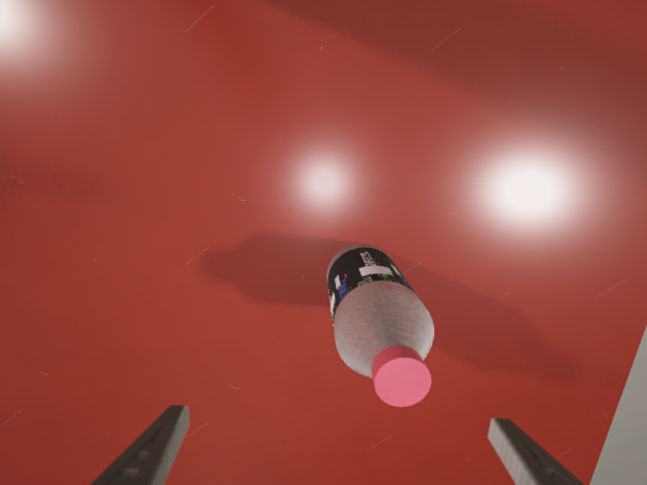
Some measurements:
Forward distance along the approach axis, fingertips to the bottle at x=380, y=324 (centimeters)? 12.6 cm.
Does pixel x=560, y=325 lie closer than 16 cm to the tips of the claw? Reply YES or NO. NO.
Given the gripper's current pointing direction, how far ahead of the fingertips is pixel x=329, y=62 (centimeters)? 26.6 cm.
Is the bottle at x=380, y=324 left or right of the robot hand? Right.
